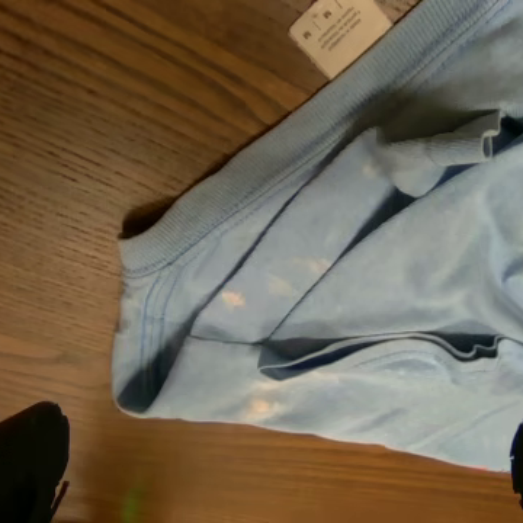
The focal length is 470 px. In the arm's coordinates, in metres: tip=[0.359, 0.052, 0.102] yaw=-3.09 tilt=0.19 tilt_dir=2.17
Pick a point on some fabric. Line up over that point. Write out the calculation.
Fabric: pixel (458, 262)
Going straight down, the gripper lands at: (264, 186)
Offset right in the picture ≈ 0.087 m
Offset up in the picture ≈ -0.041 m
Picture right, in the arm's axes = (cos(yaw), sin(yaw)) = (cos(-3.09), sin(-3.09)) = (-0.999, -0.052)
Picture up, in the arm's axes = (-sin(yaw), cos(yaw)) = (0.052, -0.999)
Move = offset right × picture right + offset up × picture up = 0.087 × (-0.999, -0.052) + (-0.041) × (0.052, -0.999) = (-0.089, 0.036) m
Target = tip + move = (0.359, 0.052) + (-0.089, 0.036) = (0.270, 0.088) m
Distance to move = √((-0.089)² + 0.036²) = 0.096 m
Already lined up (within 0.02 m)? 0.096 ≥ 0.02, so no
